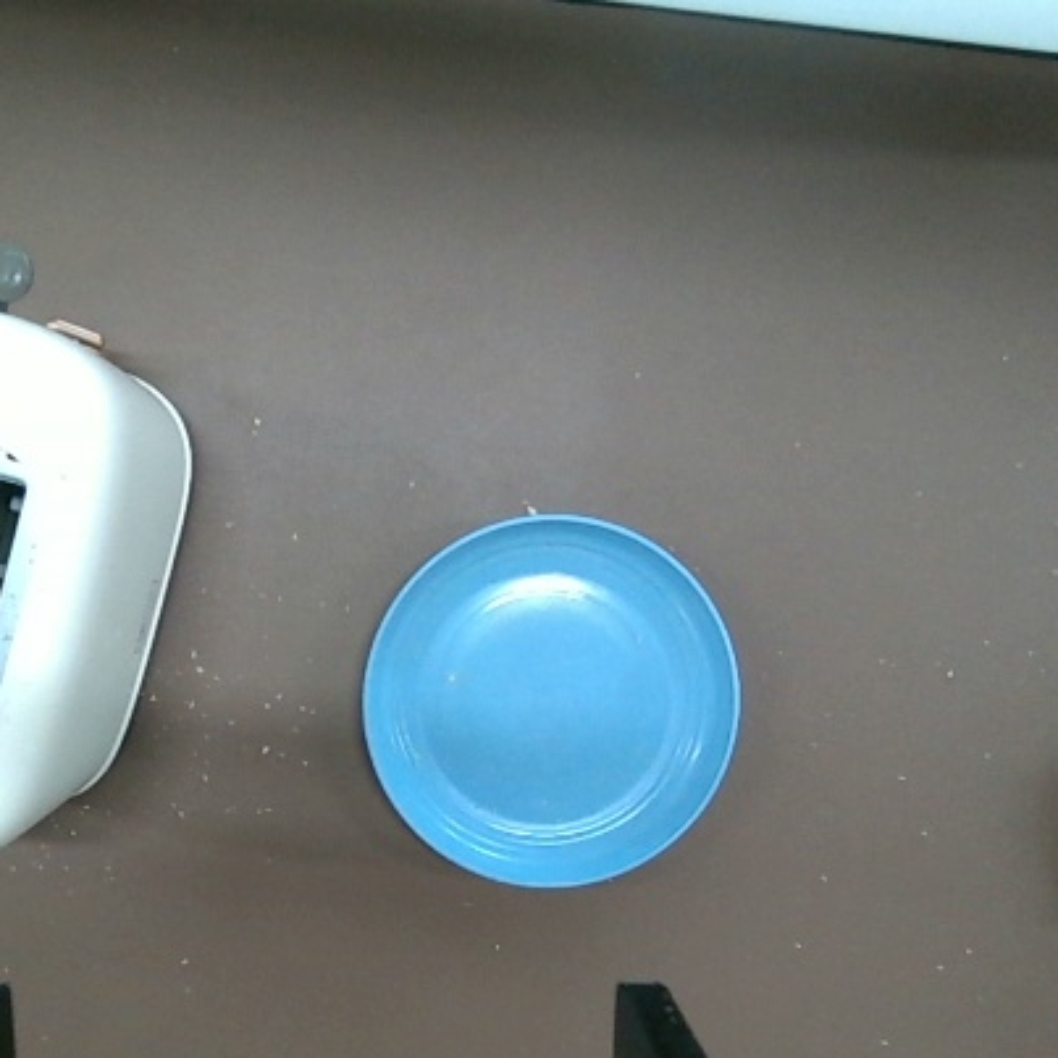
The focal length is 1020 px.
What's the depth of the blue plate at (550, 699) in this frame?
~55.3 centimetres
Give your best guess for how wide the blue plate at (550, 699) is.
~19.9 centimetres
